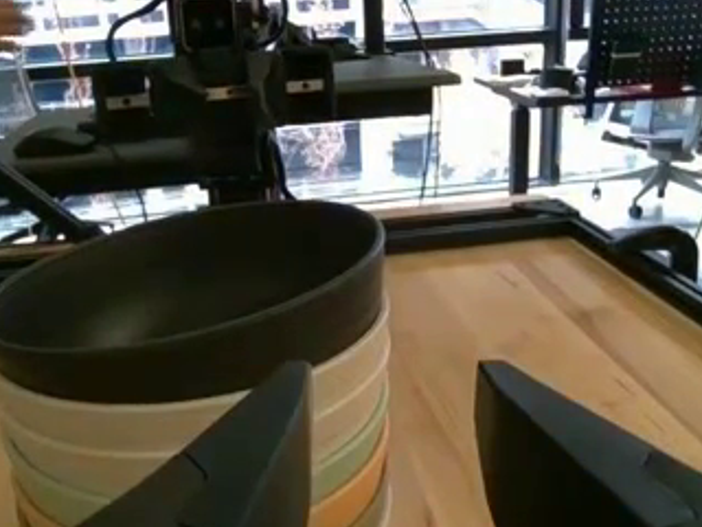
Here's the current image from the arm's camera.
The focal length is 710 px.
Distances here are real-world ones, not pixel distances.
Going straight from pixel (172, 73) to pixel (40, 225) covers 37 cm.
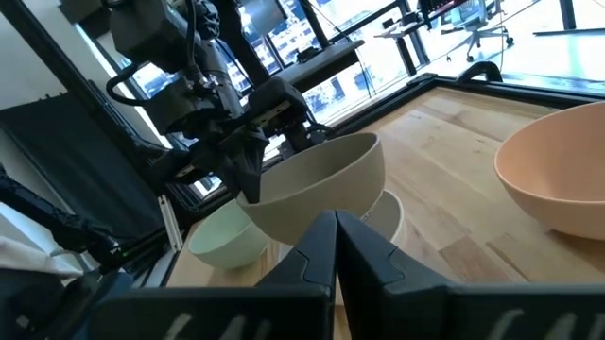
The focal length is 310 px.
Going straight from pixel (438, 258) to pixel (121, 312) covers 35 cm.
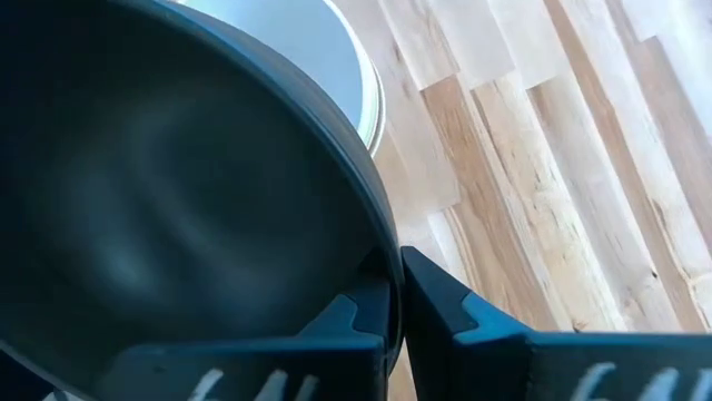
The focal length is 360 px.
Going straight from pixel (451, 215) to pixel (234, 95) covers 28 cm.
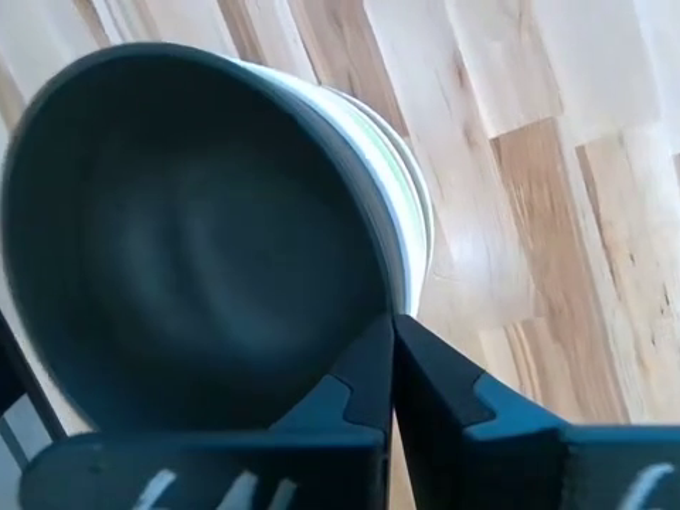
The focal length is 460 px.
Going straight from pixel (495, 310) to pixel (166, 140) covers 22 cm.
